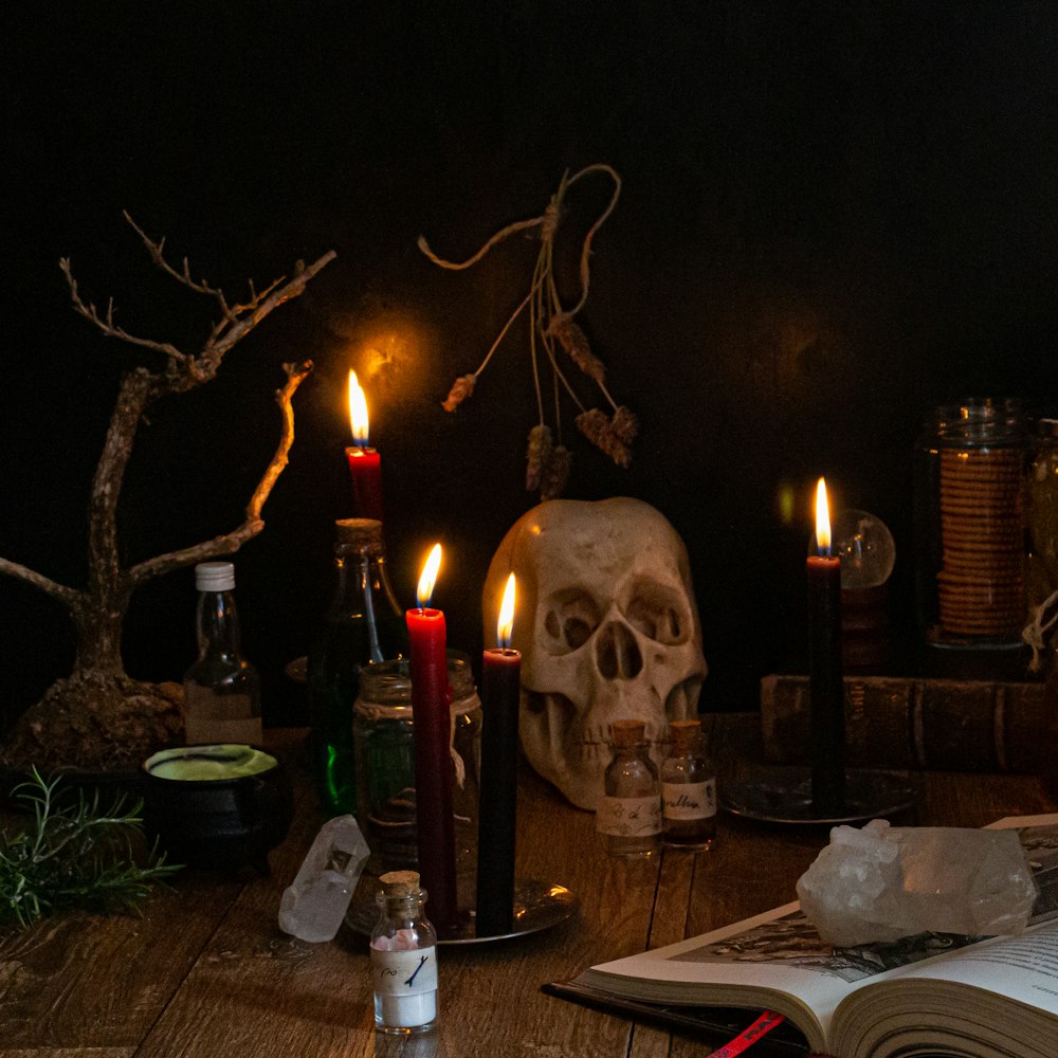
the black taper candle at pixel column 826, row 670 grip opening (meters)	0.02
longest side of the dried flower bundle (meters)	0.23
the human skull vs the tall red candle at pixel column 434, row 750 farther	human skull
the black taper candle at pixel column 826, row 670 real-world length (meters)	0.22
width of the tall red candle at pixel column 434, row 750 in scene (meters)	0.02
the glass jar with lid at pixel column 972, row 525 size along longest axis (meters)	0.18
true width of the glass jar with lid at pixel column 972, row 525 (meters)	0.08
